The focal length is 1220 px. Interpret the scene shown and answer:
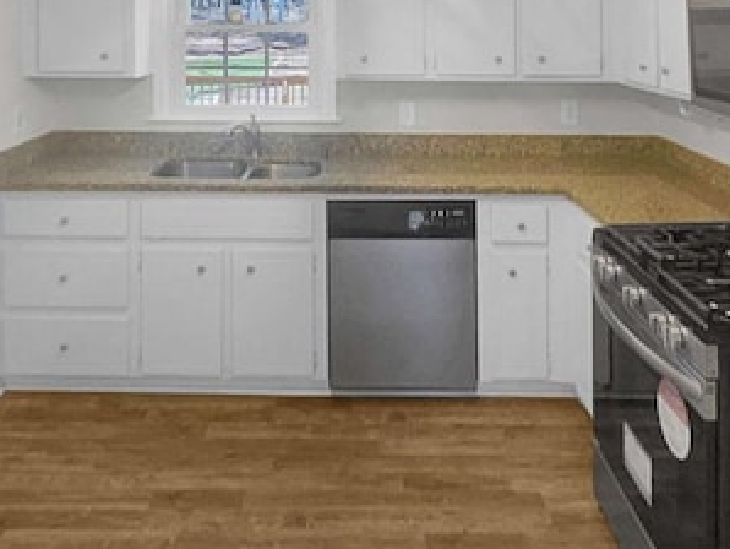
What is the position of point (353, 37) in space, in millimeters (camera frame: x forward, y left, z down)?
(5397, 52, -1037)

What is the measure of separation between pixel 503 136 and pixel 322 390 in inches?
60.1

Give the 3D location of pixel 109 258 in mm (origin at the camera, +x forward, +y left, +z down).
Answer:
(5085, 1079, -67)

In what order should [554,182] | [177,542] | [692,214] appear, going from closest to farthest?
[177,542], [692,214], [554,182]

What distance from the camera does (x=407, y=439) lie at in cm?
462

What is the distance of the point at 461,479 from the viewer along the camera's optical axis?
421cm

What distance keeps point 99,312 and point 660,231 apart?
2.52 meters

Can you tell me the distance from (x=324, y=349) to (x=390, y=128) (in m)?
1.22

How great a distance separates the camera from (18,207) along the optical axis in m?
5.01

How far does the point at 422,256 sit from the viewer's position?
16.6 ft

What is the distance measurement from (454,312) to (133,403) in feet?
4.55

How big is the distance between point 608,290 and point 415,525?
95 centimetres

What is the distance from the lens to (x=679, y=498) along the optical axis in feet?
9.22

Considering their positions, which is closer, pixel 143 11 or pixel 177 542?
pixel 177 542

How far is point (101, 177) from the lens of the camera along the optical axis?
5.14m

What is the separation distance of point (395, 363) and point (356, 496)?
1.15 m

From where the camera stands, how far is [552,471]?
4.28 metres

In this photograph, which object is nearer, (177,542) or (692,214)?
(177,542)

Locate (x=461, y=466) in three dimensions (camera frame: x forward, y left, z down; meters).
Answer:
(4.33, -0.34, 0.68)

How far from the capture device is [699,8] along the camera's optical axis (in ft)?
11.1

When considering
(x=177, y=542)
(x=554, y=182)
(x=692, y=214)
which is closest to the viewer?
(x=177, y=542)

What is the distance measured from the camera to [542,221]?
5.06 meters

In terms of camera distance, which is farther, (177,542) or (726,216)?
(726,216)
